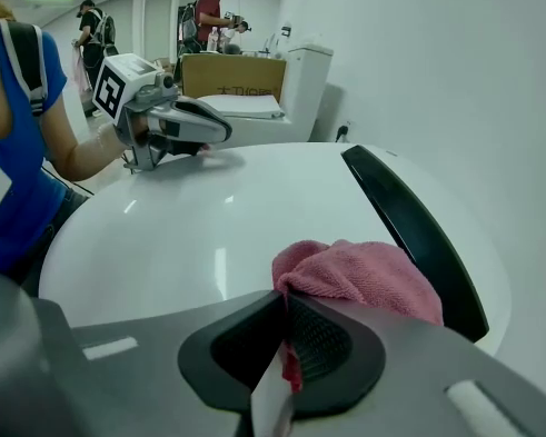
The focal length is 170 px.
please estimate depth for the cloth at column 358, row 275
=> 95 millimetres
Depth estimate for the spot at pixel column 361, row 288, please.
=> 91 millimetres
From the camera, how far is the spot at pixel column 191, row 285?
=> 133 millimetres
